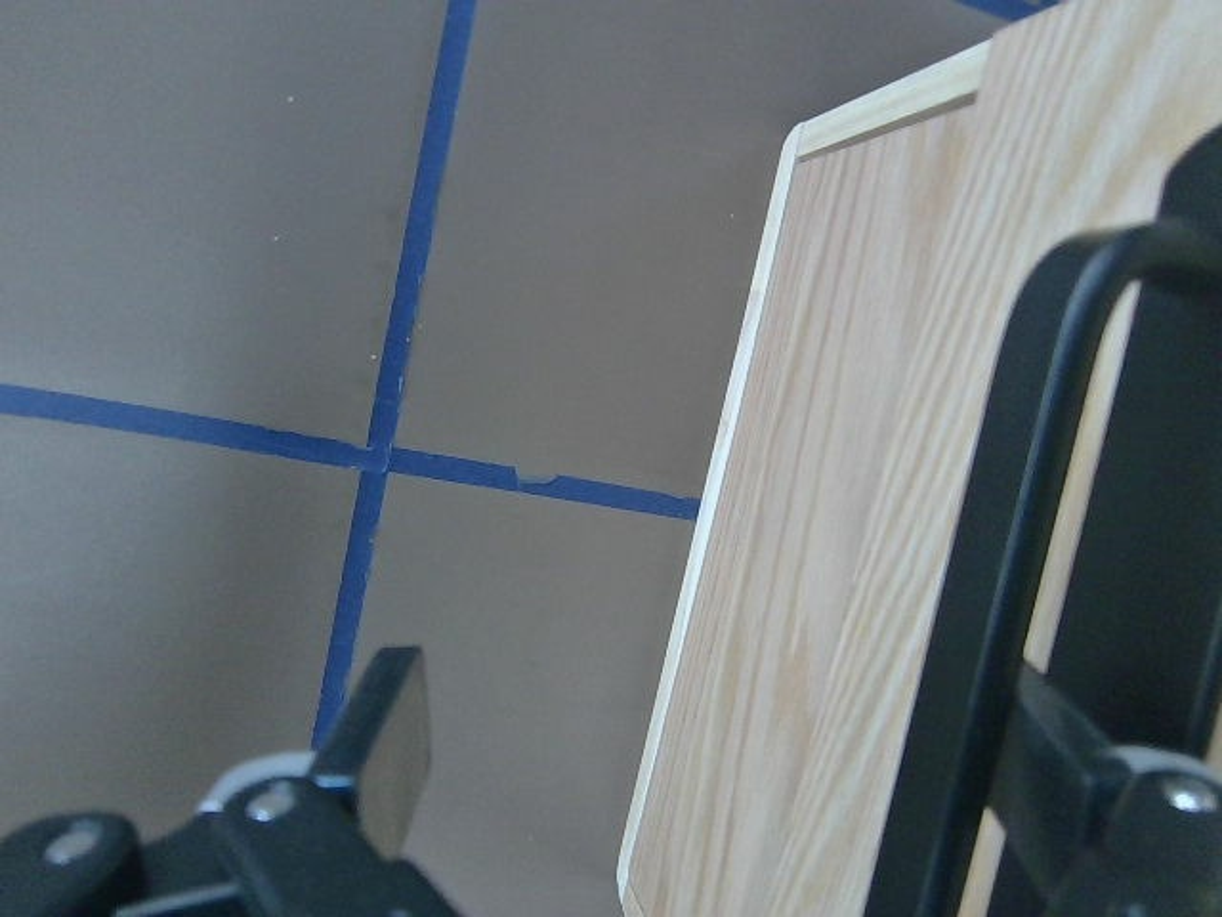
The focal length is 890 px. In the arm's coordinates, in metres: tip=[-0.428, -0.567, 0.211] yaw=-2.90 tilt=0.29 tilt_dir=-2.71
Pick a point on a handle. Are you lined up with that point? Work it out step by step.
Handle: pixel (974, 575)
Spot straight below the gripper: (524, 483)
Offset right in the picture ≈ 0.028 m
Offset up in the picture ≈ 0.026 m (measured in the arm's xy plane; from this camera angle, the point appears below the landing spot)
Picture right, in the arm's axes = (cos(yaw), sin(yaw)) = (cos(-2.90), sin(-2.90)) = (-0.971, -0.239)
Picture up, in the arm's axes = (-sin(yaw), cos(yaw)) = (0.239, -0.971)
Move = offset right · picture right + offset up · picture up = 0.028 · (-0.971, -0.239) + 0.026 · (0.239, -0.971) = (-0.021, -0.032) m
Goal = tip + move = (-0.428, -0.567) + (-0.021, -0.032) = (-0.449, -0.599) m
Length of the move = √((-0.021)² + (-0.032)²) = 0.038 m
Lined up (within 0.02 m)? 0.038 ≥ 0.02, so no
